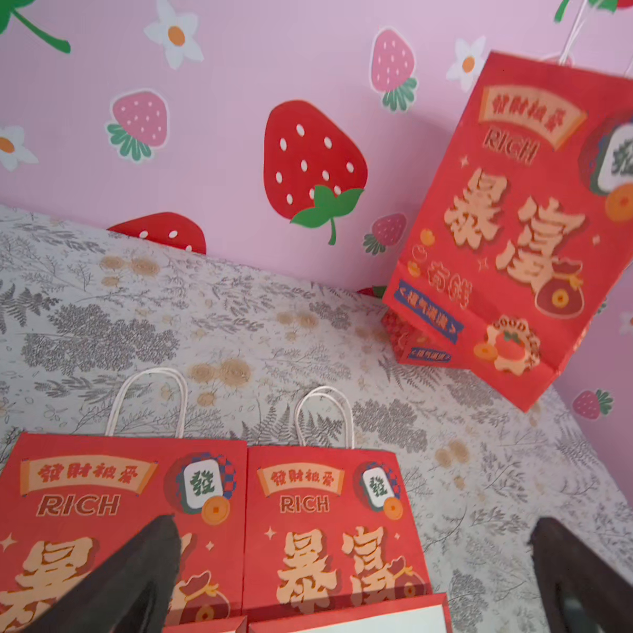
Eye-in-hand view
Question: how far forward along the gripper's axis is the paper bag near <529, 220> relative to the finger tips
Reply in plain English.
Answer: Along the gripper's pointing direction, the paper bag near <529, 220> lies ahead of the fingertips by 27 centimeters.

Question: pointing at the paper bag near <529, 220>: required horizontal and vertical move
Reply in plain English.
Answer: Lining up the fingers on the paper bag near <529, 220> means moving them 15 centimeters right and 2 centimeters up.

